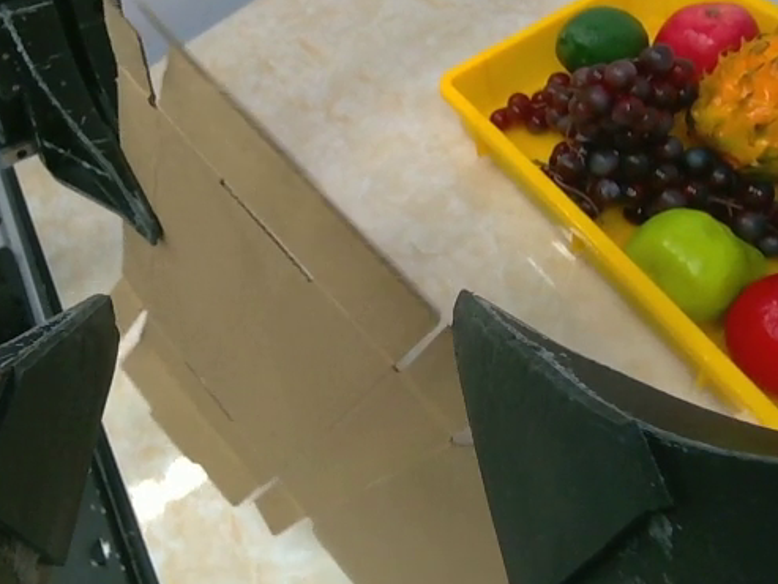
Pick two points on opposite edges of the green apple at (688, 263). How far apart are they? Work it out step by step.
Real size ~ 5.5 cm
Edge pixels: (663, 288), (726, 226)
Size in pixels = sqrt((726 - 663)**2 + (288 - 226)**2) = 88 px
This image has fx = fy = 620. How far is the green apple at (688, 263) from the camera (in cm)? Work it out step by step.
Depth = focal length * real size / size in pixels = 620 * 5.5 / 88 = 38.8 cm
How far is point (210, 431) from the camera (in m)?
0.366
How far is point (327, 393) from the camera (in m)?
0.245
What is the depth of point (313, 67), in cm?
70.6
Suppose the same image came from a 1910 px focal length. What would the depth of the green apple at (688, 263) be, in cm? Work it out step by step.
Depth = focal length * real size / size in pixels = 1910 * 5.5 / 88 = 119.4 cm
